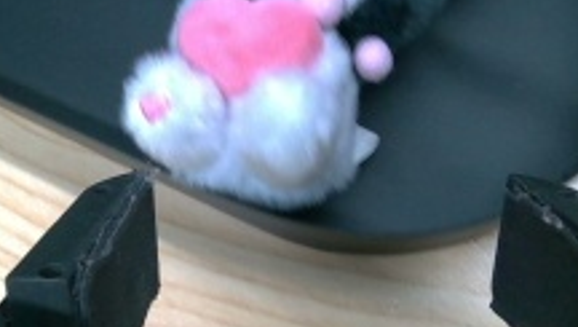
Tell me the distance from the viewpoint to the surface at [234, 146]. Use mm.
Roughly 127mm.
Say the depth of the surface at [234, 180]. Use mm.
Roughly 135mm.
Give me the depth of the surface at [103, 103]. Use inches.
7.1in or so.
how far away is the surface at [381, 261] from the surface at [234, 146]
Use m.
Just about 0.058m.
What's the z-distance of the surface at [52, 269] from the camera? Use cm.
7.0cm from the camera.
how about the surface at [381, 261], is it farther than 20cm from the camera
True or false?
false
